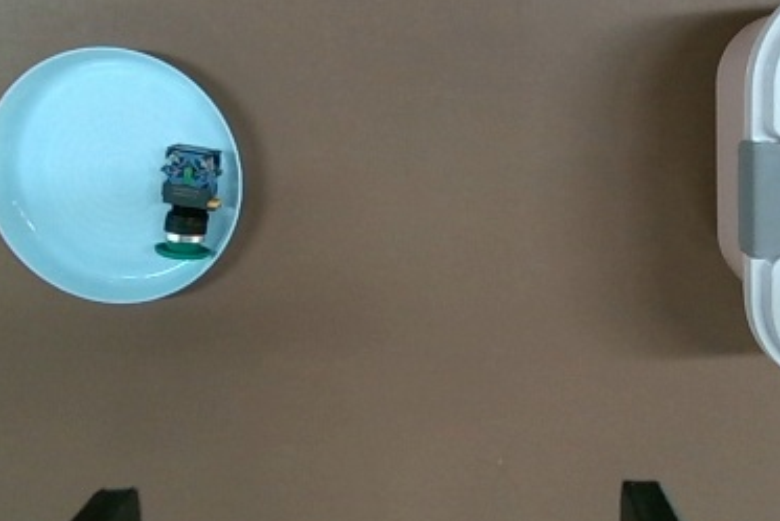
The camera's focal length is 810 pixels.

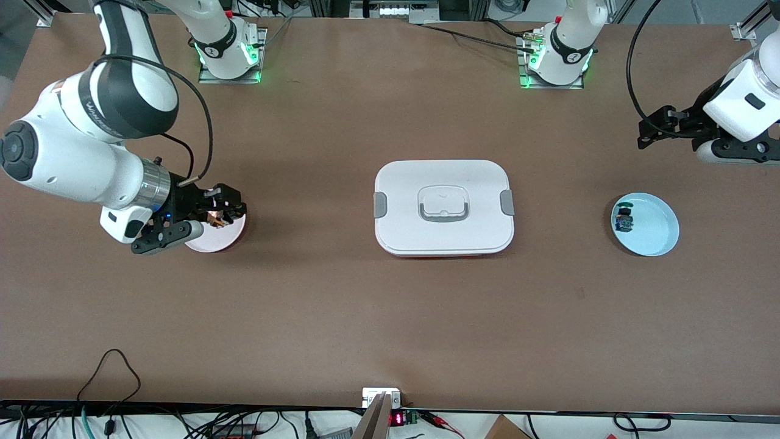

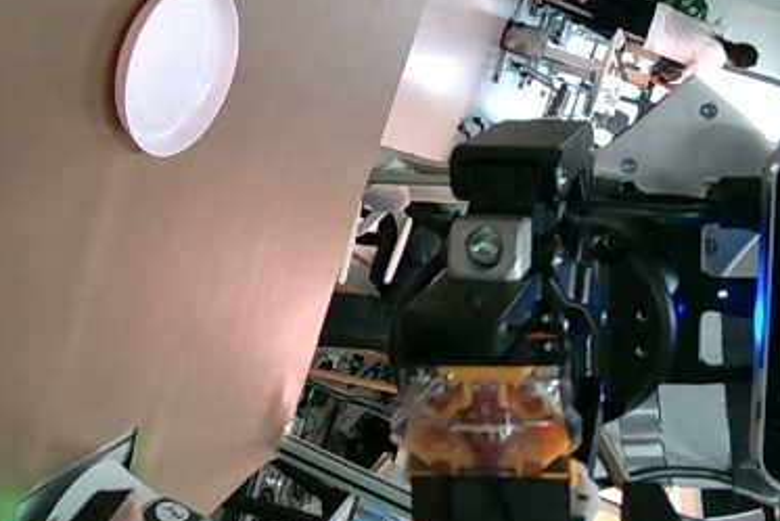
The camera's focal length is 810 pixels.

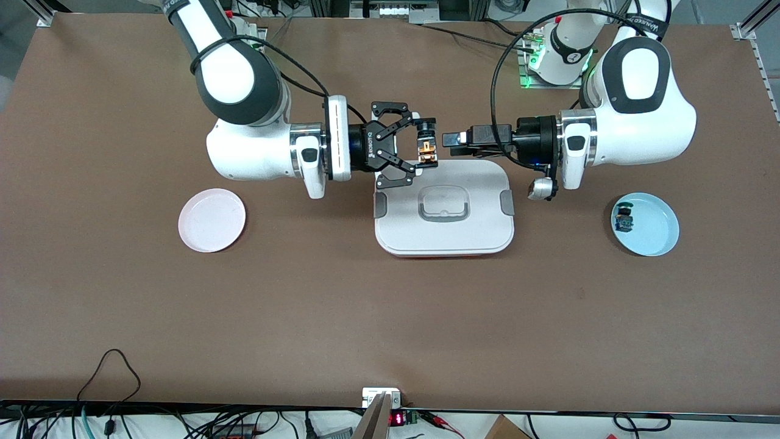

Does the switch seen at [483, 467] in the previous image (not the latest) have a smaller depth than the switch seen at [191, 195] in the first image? yes
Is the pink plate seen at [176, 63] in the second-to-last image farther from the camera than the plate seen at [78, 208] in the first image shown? yes
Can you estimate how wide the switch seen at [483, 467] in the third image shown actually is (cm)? 2.1
